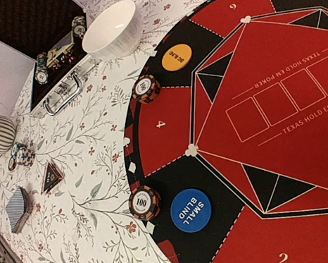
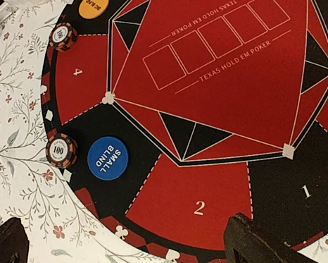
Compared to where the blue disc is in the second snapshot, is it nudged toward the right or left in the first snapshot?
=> Right.
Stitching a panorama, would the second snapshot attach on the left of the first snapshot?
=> No.
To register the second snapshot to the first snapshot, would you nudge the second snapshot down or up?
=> Down.
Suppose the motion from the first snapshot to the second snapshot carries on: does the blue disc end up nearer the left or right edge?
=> Left.
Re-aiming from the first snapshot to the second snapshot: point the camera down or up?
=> Down.
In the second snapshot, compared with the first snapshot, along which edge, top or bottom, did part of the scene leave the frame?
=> Top.
